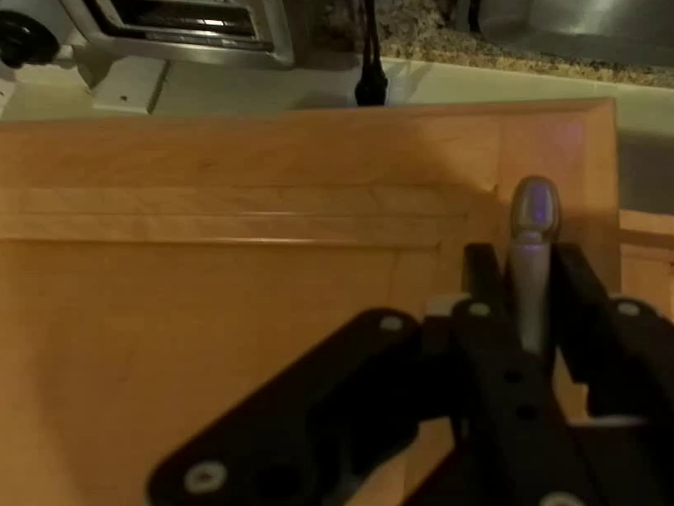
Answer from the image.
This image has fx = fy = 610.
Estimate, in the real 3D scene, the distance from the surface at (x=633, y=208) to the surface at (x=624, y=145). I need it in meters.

Just about 0.085 m.

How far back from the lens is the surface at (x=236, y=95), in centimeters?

About 76.2 cm.

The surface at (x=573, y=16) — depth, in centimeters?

58.5 cm or so.

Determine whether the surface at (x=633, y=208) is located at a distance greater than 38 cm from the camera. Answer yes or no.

yes

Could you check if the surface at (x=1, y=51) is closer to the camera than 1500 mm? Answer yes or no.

yes

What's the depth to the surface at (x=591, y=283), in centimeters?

Somewhere near 13.7 cm.

